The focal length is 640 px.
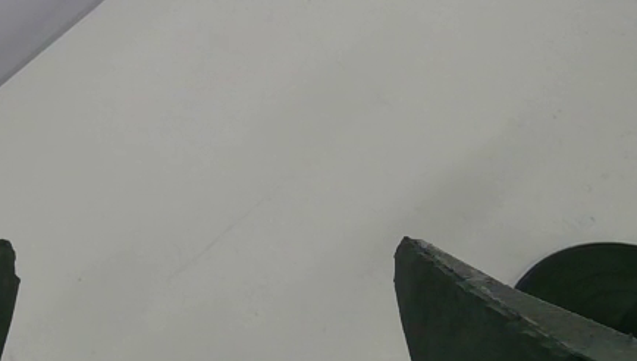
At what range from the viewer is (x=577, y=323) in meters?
0.102

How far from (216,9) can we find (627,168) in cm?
31.2

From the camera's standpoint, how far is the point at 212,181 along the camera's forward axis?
0.441 metres

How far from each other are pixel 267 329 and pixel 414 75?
0.196 m

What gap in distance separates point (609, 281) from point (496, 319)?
0.915 ft

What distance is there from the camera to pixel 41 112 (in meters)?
0.503

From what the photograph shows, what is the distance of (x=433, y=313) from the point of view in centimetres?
13.0

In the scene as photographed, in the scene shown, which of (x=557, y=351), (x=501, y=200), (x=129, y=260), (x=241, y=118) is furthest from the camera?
(x=241, y=118)

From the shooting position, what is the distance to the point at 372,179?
418 mm

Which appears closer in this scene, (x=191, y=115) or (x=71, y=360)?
(x=71, y=360)

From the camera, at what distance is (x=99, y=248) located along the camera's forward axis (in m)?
0.435

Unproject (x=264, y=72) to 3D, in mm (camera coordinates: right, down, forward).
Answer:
(-41, -80, 472)

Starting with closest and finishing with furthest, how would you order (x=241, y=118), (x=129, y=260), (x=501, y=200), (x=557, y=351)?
1. (x=557, y=351)
2. (x=501, y=200)
3. (x=129, y=260)
4. (x=241, y=118)

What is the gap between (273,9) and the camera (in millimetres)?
498

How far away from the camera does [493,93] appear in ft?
1.407

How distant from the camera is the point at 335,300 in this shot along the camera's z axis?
15.28 inches

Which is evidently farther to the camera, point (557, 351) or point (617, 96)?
point (617, 96)

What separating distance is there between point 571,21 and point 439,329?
1.206 ft

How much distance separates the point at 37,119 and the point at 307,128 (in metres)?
0.232

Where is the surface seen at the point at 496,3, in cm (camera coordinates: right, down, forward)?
(11.9, -12.1, 45.8)

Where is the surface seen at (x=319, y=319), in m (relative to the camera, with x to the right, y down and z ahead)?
(-0.001, 0.082, 0.385)

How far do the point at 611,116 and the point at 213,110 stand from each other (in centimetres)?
25.7

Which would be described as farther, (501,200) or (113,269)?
(113,269)
